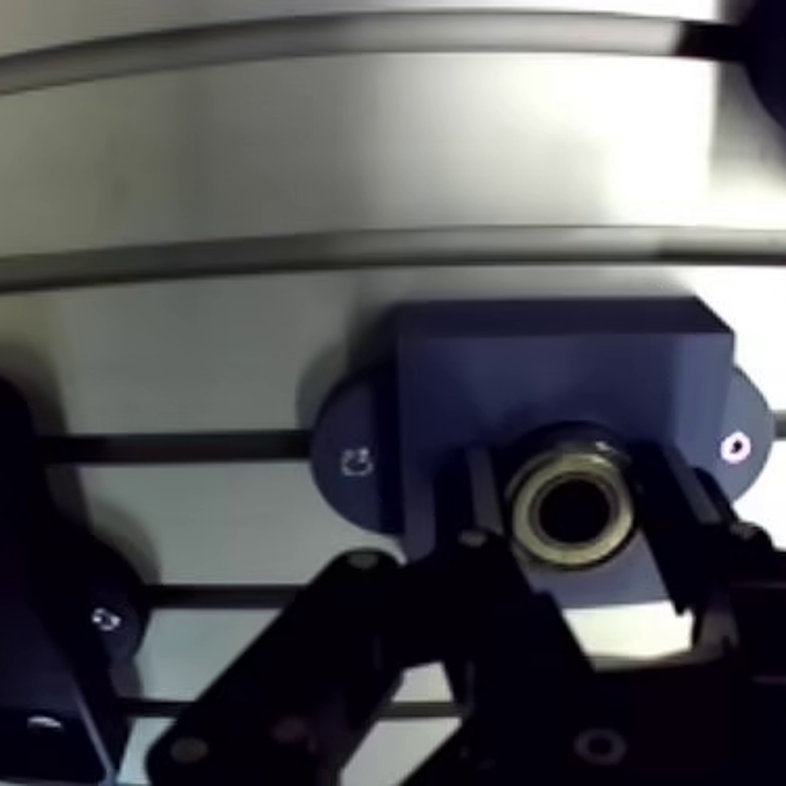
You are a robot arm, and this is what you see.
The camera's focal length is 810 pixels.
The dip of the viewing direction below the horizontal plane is 65°.
